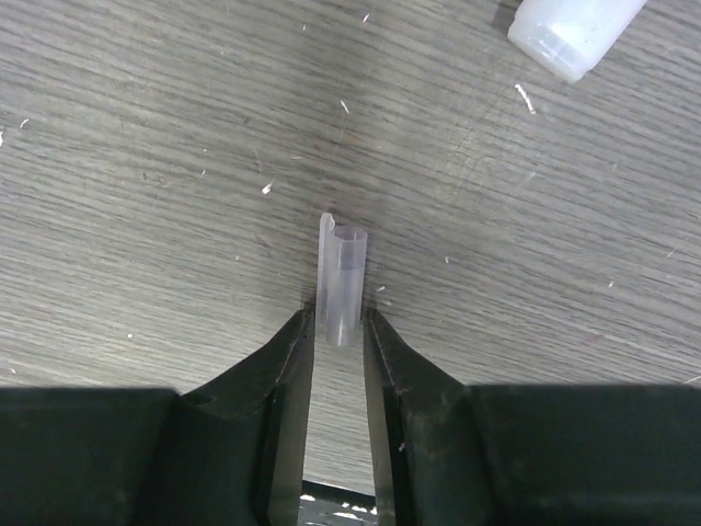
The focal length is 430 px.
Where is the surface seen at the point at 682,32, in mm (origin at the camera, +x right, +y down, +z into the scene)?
(85, -59, 107)

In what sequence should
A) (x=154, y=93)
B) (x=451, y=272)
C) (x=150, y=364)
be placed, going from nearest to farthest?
(x=154, y=93), (x=451, y=272), (x=150, y=364)

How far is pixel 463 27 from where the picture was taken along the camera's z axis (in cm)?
10.7

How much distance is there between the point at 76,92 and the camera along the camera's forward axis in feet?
0.381

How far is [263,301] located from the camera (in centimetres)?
14.8

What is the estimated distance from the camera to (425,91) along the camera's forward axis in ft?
0.376

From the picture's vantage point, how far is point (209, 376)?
0.165 metres

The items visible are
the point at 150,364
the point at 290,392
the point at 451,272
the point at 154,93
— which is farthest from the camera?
the point at 150,364

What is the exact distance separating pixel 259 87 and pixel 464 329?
4.05 inches

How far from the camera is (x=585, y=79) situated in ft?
0.369

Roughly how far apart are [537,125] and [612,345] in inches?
3.49

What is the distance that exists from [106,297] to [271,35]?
0.336 feet

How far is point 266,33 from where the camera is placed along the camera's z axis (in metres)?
0.109

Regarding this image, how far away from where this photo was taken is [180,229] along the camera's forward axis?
13.5cm

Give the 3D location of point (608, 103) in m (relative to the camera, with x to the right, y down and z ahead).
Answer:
(0.071, -0.045, 0.115)

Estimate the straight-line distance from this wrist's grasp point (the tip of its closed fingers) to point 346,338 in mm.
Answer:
8

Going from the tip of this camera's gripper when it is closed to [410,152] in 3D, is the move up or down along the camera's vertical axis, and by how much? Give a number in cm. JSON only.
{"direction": "up", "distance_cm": 5.1}

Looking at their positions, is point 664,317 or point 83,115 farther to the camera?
point 664,317

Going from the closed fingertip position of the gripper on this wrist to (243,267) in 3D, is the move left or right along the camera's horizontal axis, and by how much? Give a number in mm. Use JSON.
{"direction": "left", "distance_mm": 31}

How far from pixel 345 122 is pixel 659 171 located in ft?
0.304

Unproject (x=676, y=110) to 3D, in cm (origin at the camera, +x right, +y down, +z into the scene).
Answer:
(9.0, -4.3, 11.6)

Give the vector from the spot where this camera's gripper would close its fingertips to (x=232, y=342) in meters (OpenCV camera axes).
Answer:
(-0.039, 0.009, 0.007)

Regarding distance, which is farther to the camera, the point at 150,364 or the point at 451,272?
the point at 150,364

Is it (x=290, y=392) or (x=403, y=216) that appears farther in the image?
(x=403, y=216)

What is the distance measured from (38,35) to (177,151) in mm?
43

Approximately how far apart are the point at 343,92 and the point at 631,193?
9.0cm

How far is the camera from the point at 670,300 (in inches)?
5.71
